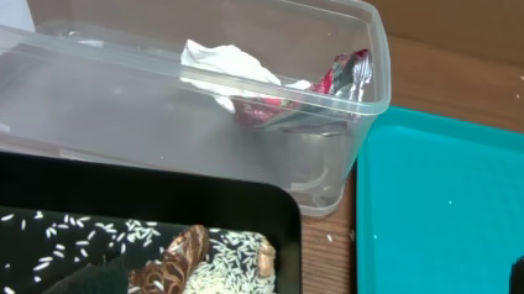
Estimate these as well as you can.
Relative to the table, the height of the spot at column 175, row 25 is 3.9 cm.
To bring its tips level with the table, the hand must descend 15.1 cm.
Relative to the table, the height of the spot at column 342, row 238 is 0.0 cm.
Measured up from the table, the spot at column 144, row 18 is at 3.8 cm.
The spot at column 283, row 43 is 4.7 cm above the table.
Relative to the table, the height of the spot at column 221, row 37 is 3.7 cm.
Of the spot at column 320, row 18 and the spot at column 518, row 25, the spot at column 518, row 25 is lower.
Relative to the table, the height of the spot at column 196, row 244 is 1.7 cm.
